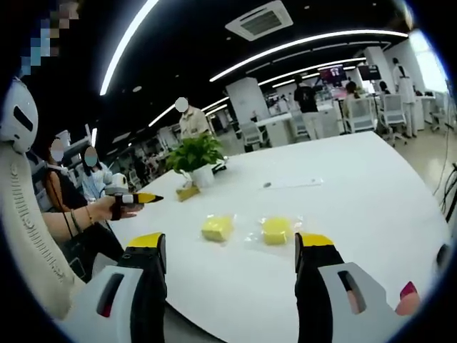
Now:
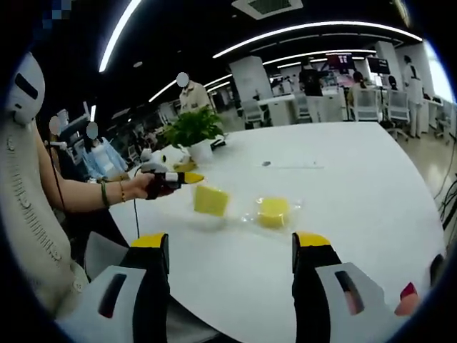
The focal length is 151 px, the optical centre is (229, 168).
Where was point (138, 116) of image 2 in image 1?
[138, 141]
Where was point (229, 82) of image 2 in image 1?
[227, 105]
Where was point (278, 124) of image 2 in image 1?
[276, 145]
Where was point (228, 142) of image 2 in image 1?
[229, 166]
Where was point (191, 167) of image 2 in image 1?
[194, 192]
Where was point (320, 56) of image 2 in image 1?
[313, 71]
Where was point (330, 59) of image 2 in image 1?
[322, 74]
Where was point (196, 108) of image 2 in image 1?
[196, 133]
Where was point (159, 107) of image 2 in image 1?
[158, 132]
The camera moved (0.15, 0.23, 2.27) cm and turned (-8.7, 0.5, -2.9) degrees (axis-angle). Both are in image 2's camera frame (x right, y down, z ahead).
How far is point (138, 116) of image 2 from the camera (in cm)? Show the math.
Match in image 1: (138, 141)
Lens distortion: too large to triangulate
Estimated depth ≈ 479.9 cm
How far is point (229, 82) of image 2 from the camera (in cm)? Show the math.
Match in image 1: (227, 105)
Lens distortion: too large to triangulate
Estimated depth ≈ 521.8 cm
